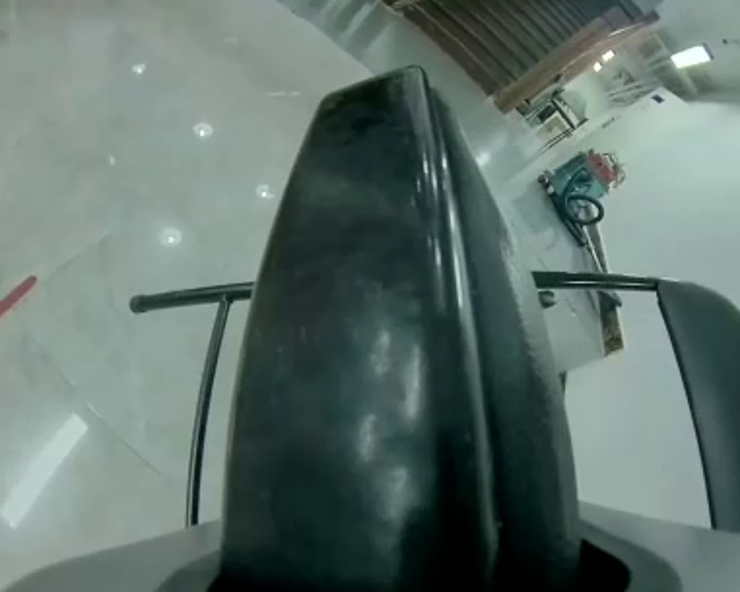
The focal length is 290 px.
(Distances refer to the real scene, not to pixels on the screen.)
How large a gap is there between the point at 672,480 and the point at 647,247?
1.390 metres

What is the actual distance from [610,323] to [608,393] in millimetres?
428

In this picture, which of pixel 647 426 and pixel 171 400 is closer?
pixel 171 400

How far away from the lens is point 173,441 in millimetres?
452

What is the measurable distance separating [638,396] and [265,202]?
4.392ft

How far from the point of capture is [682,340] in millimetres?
256

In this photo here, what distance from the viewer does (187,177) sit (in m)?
0.722

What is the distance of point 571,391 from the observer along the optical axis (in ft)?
3.265

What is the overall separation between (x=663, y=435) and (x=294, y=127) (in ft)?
5.218

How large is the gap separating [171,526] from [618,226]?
2.664 m

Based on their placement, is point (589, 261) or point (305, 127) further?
point (589, 261)

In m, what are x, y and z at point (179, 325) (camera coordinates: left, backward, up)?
(0.384, -0.558, -0.046)

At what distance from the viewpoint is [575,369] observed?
1073 mm

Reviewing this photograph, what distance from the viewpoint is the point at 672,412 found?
570mm

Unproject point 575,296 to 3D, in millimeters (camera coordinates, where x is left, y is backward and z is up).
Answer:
(-871, -1083, 30)

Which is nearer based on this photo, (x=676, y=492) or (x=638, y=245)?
(x=676, y=492)

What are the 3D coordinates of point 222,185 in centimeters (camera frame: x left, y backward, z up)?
(39.4, -76.6, 30.1)

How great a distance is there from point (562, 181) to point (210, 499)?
6.905 ft

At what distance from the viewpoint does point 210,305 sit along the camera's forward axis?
0.607 m

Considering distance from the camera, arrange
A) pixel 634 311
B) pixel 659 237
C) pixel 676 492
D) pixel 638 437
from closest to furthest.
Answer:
pixel 676 492
pixel 638 437
pixel 634 311
pixel 659 237

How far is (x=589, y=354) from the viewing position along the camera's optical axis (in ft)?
3.345

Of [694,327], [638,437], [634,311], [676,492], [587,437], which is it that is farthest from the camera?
[634,311]

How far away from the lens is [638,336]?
2.989ft
